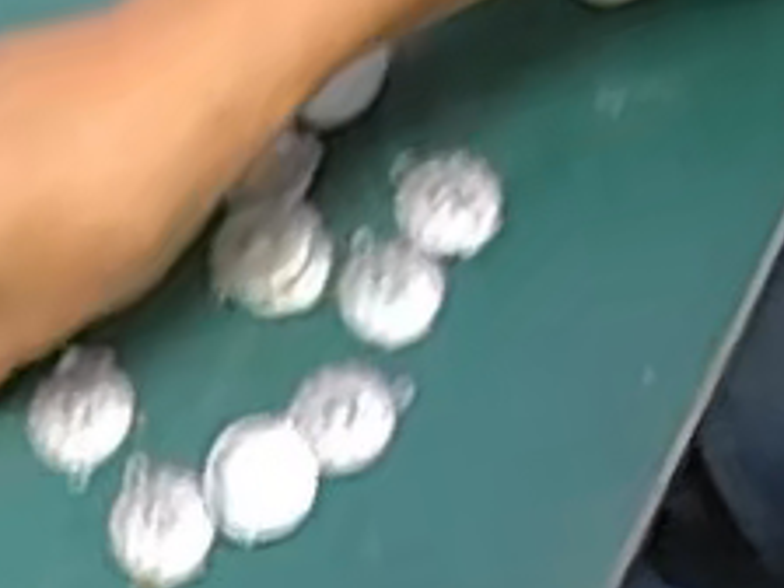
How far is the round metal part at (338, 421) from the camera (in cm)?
45.2
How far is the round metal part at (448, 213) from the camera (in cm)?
47.4
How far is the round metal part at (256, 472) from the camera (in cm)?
44.9
